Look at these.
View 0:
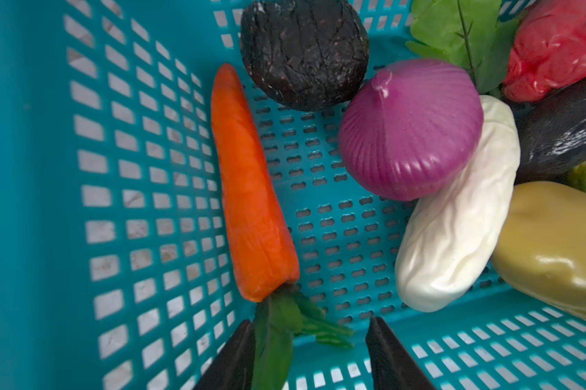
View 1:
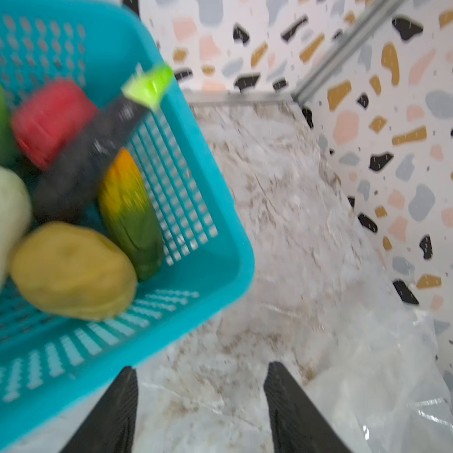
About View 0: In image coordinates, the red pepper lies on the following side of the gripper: right.
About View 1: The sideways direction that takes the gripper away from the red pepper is right.
